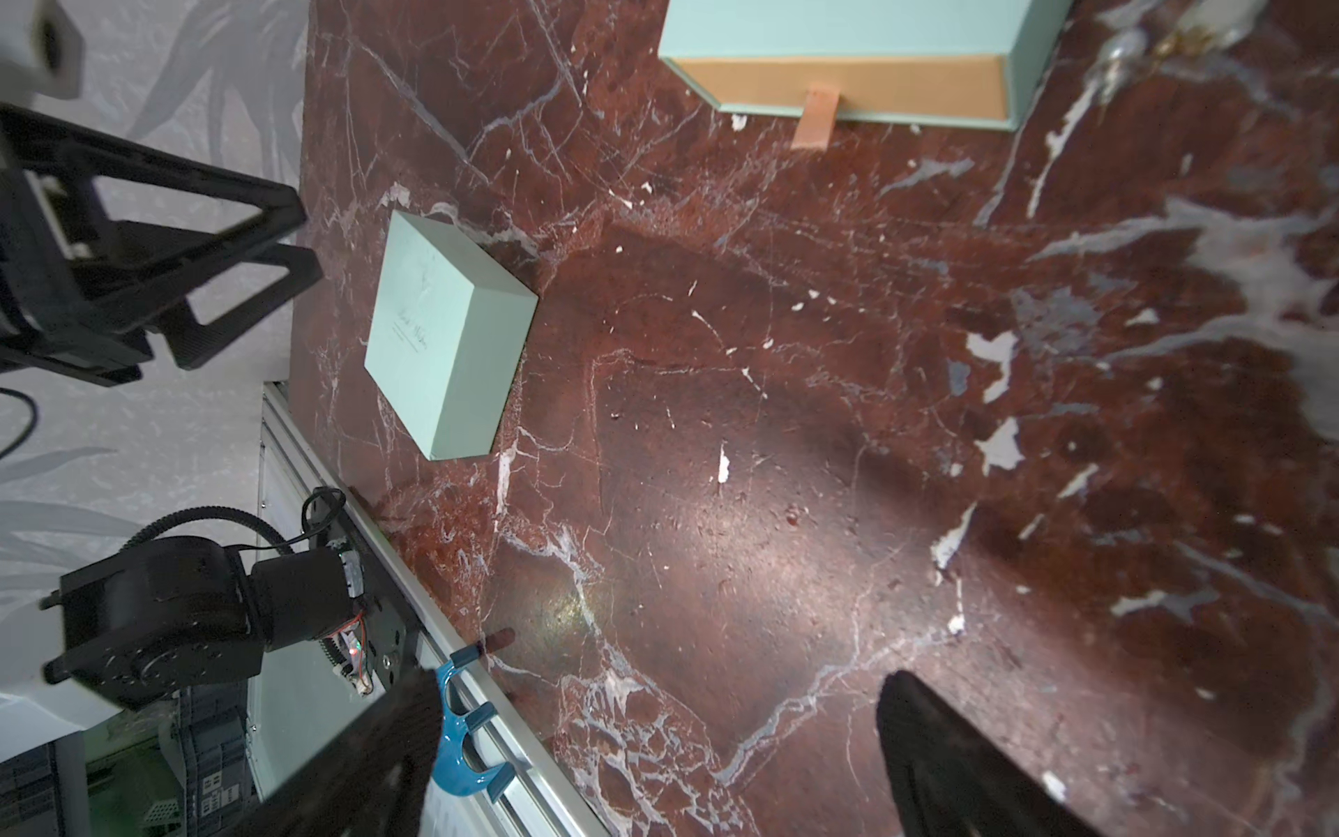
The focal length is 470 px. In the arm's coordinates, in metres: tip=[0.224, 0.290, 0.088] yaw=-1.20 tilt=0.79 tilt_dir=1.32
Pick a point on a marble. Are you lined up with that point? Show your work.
Marble: at (923, 408)
Going straight down, the gripper lands at: (810, 577)
Gap right in the picture ≈ 0.032 m
Gap up in the picture ≈ 0.053 m
Picture right, in the arm's axes = (cos(yaw), sin(yaw)) = (cos(-1.20), sin(-1.20)) = (0.362, -0.932)
Picture up, in the arm's axes = (-sin(yaw), cos(yaw)) = (0.932, 0.362)
Move = gap right × picture right + gap up × picture up = 0.032 × (0.362, -0.932) + 0.053 × (0.932, 0.362) = (0.061, -0.011) m
Goal = tip + move = (0.224, 0.290) + (0.061, -0.011) = (0.285, 0.279) m
Length of the move = √(0.061² + (-0.011)²) = 0.062 m
Lined up (within 0.02 m)? 0.062 ≥ 0.02, so no
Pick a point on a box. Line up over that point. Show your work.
Box: at (453, 312)
Going straight down, the gripper lands at: (810, 577)
Gap right in the picture ≈ -0.155 m
Gap up in the picture ≈ 0.092 m
Picture right, in the arm's axes = (cos(yaw), sin(yaw)) = (cos(-1.20), sin(-1.20)) = (0.362, -0.932)
Picture up, in the arm's axes = (-sin(yaw), cos(yaw)) = (0.932, 0.362)
Move = gap right × picture right + gap up × picture up = -0.155 × (0.362, -0.932) + 0.092 × (0.932, 0.362) = (0.030, 0.178) m
Goal = tip + move = (0.224, 0.290) + (0.030, 0.178) = (0.254, 0.468) m
Length of the move = √(0.030² + 0.178²) = 0.181 m
Lined up before moving (within 0.02 m)? 0.181 ≥ 0.02, so no
